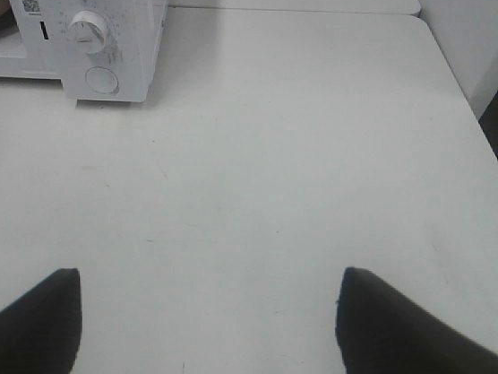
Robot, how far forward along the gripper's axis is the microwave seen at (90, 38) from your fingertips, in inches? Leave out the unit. 14.2
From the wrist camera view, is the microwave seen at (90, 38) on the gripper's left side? yes
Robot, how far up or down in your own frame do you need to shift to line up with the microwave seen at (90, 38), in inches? up: 1.9
